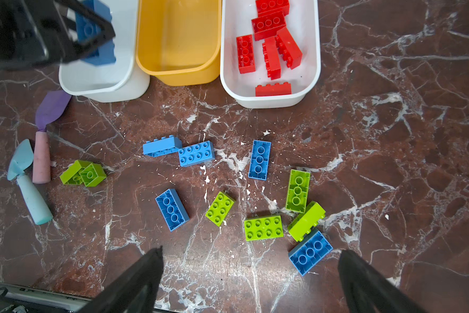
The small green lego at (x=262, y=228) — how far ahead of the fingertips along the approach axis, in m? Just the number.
0.156

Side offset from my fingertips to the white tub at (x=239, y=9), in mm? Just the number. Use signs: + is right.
-12

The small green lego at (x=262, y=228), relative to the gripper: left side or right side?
right

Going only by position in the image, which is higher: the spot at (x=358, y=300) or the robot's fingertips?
the robot's fingertips

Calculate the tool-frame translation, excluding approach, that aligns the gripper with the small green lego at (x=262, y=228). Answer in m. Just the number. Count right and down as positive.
0.027, 0.152

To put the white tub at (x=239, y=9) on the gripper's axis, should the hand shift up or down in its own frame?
up

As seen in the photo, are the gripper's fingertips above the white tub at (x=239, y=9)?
no

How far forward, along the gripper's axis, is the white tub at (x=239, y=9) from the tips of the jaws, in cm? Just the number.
40.8

